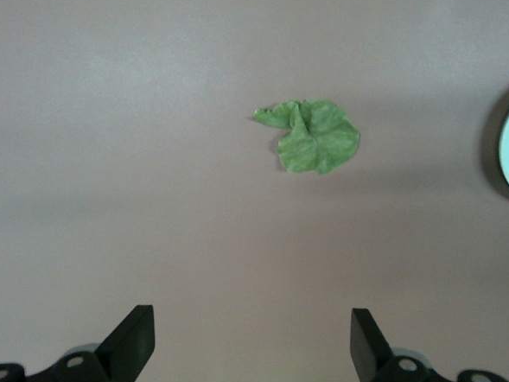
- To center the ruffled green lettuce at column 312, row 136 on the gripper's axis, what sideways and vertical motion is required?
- The sideways and vertical offset from the gripper's axis to the ruffled green lettuce at column 312, row 136 is 6.3 centimetres to the right and 12.1 centimetres up.
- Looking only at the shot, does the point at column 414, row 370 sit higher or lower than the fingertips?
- In the shot, the point at column 414, row 370 appears lower than the fingertips.
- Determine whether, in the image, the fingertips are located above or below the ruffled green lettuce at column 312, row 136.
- The fingertips appear below the ruffled green lettuce at column 312, row 136 in the image.
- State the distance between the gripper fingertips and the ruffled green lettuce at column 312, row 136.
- Around 34.1 centimetres to the ruffled green lettuce at column 312, row 136.
